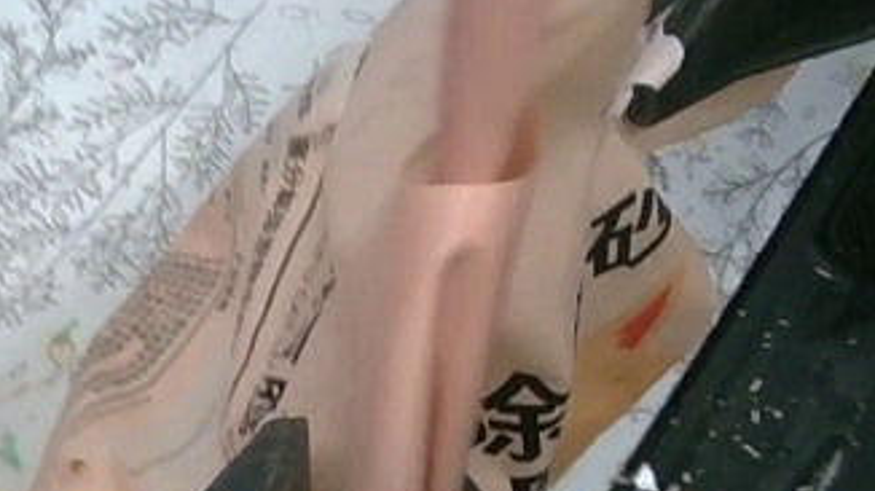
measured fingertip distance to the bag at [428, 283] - 6.2 centimeters.
